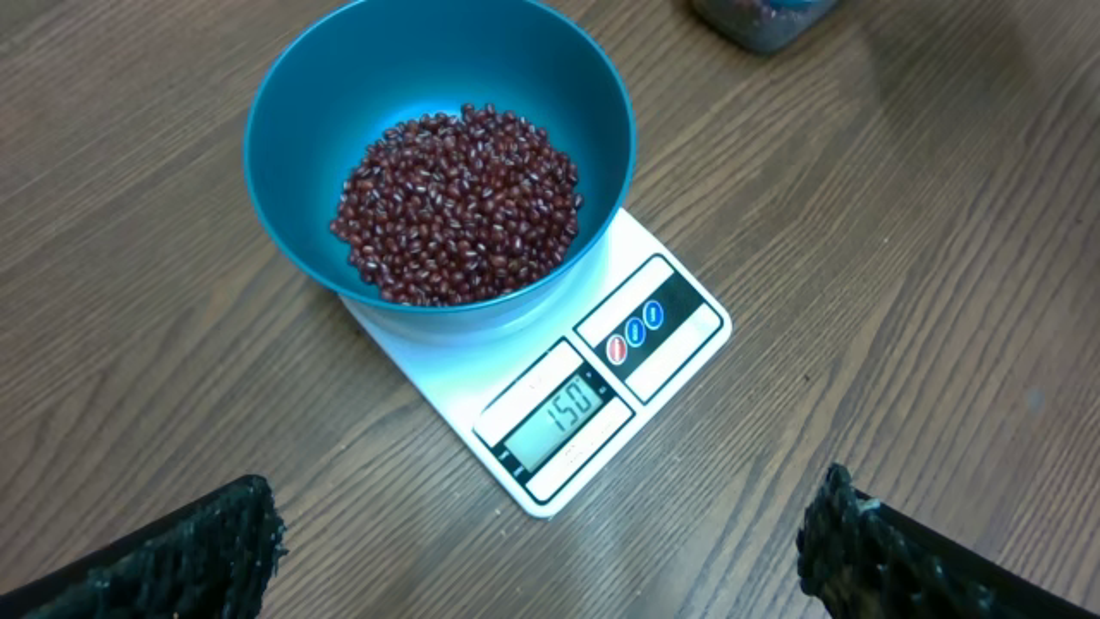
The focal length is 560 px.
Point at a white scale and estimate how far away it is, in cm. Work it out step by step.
Position in the image: (547, 380)
Opposite edges: (441, 414), (647, 232)
Apparent size = √((647 - 441)² + (414 - 232)²) = 275 px
Real size ≈ 15.2 cm
Depth = focal length × real size / apparent size = 560 × 15.2 / 275 = 31.0 cm
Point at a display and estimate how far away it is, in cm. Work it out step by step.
Position in the image: (568, 410)
Opposite edges: (516, 458), (591, 387)
Apparent size = √((591 - 516)² + (458 - 387)²) = 103 px
Real size ≈ 5.3 cm
Depth = focal length × real size / apparent size = 560 × 5.3 / 103 = 28.8 cm
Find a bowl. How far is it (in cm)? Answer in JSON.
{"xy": [399, 59], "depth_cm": 28.9}
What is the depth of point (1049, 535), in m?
0.295
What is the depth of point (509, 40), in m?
0.285
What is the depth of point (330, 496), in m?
0.285
